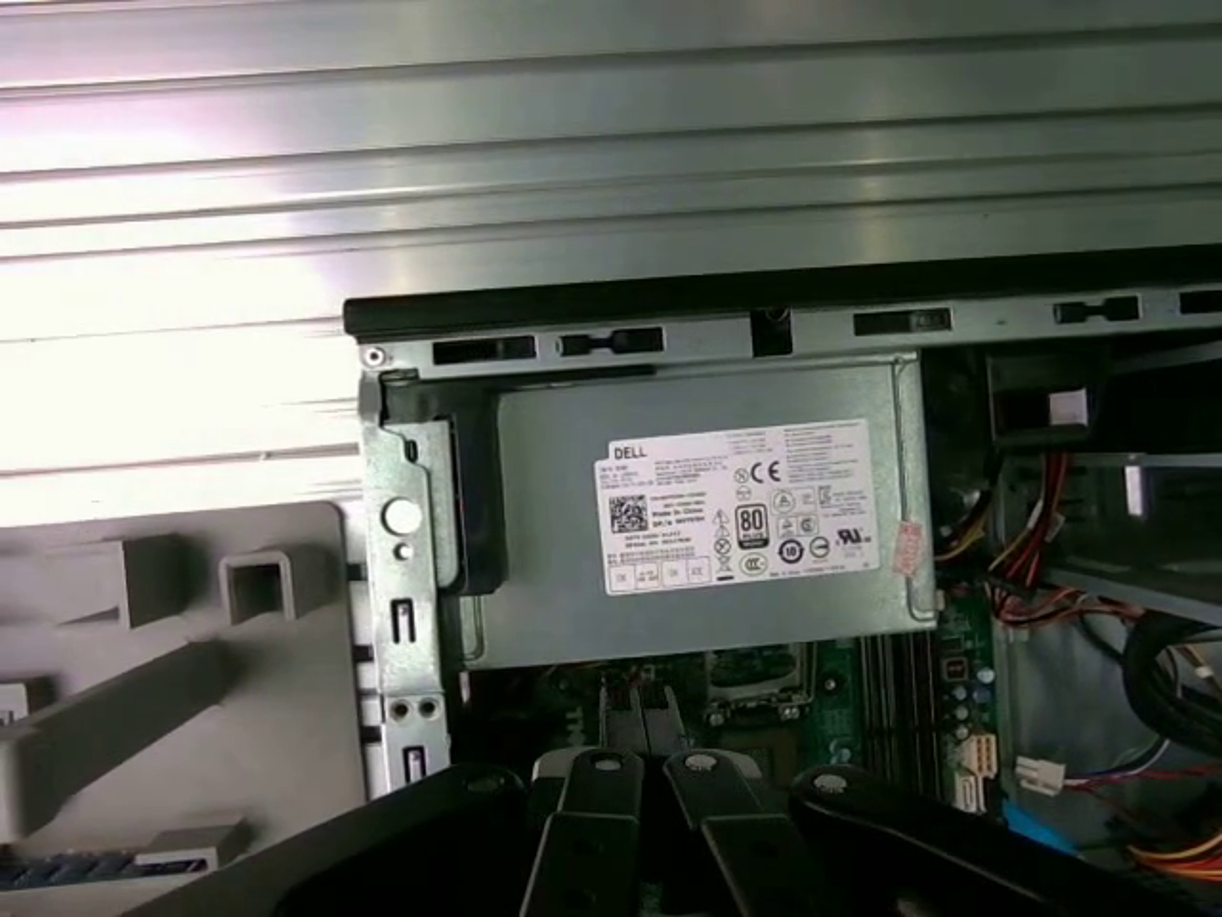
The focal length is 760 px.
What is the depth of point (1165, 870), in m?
0.330
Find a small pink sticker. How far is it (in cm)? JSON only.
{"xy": [909, 539], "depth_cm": 21.4}
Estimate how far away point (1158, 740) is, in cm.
34.5
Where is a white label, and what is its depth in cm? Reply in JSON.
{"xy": [722, 507], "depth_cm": 21.2}
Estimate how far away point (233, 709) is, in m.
0.359
